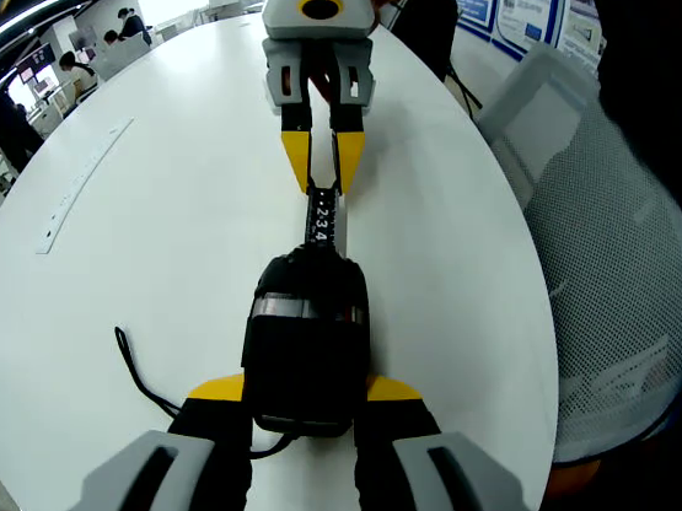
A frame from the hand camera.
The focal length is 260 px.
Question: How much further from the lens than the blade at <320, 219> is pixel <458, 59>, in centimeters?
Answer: By about 180.0 cm.

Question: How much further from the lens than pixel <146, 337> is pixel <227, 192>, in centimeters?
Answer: By about 7.0 cm.

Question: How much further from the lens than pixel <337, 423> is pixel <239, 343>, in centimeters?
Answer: By about 7.0 cm.

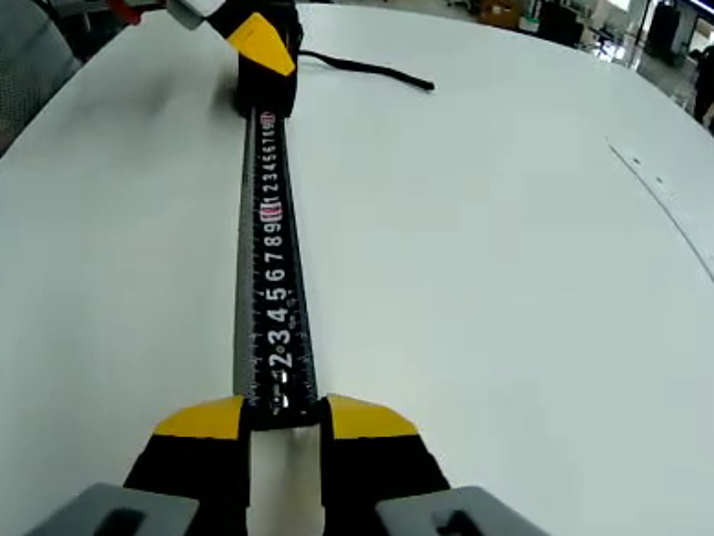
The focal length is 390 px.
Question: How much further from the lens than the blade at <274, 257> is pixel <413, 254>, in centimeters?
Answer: By about 3.3 cm.

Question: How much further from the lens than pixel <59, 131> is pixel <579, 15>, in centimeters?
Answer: By about 324.9 cm.

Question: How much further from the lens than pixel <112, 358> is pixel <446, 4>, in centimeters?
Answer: By about 389.1 cm.

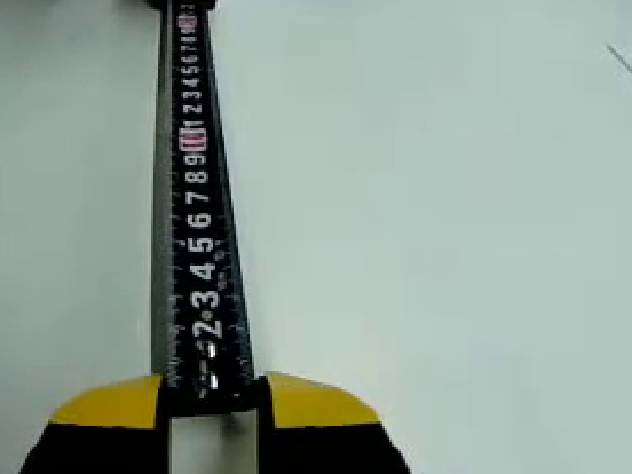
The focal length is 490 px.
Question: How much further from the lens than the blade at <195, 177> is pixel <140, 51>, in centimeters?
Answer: By about 6.1 cm.

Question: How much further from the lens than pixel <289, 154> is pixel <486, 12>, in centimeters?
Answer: By about 13.6 cm.

